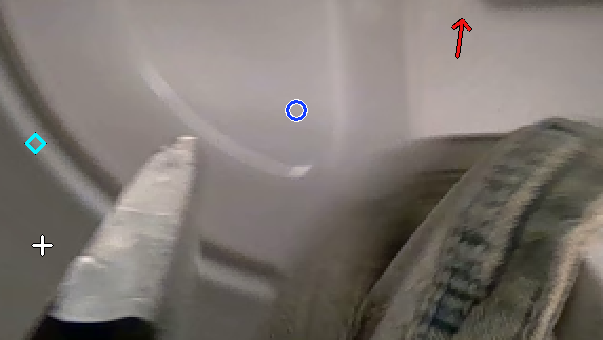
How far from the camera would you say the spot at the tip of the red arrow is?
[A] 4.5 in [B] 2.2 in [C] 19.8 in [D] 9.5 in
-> [C] 19.8 in
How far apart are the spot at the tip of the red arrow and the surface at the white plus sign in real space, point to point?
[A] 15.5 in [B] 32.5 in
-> [A] 15.5 in
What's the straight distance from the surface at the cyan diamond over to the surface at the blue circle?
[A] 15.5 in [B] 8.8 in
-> [B] 8.8 in
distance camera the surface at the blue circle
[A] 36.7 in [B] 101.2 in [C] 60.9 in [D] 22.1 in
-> [D] 22.1 in
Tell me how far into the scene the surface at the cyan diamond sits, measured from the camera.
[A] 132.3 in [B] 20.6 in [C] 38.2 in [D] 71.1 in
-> [B] 20.6 in
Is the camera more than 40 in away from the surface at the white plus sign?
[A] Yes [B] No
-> [B] No
